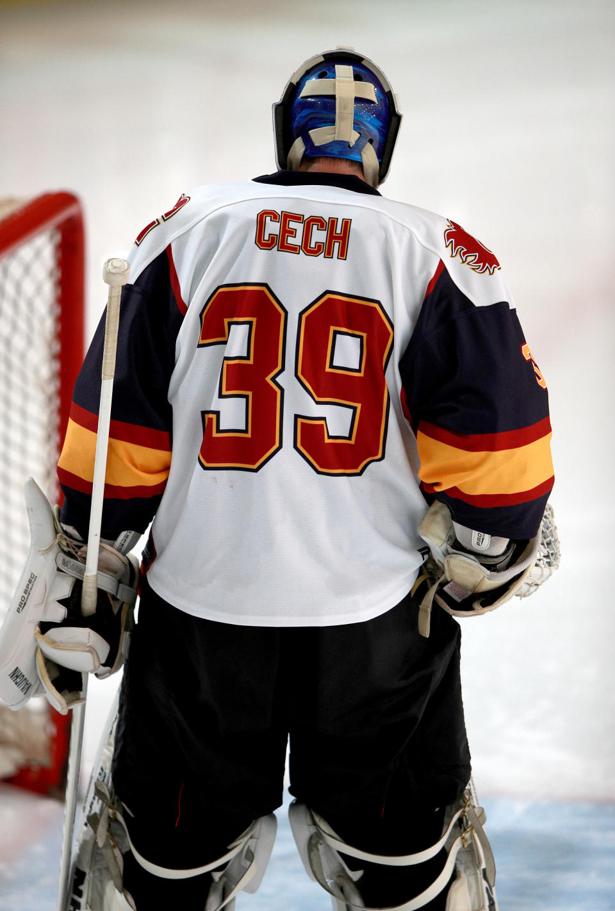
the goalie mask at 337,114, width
24.1 centimetres
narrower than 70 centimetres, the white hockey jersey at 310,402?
No
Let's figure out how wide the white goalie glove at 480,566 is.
27.8 centimetres
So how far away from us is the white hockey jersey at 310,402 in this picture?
223.2 centimetres
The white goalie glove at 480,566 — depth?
234.7 centimetres
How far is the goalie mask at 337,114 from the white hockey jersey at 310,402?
55.4 centimetres
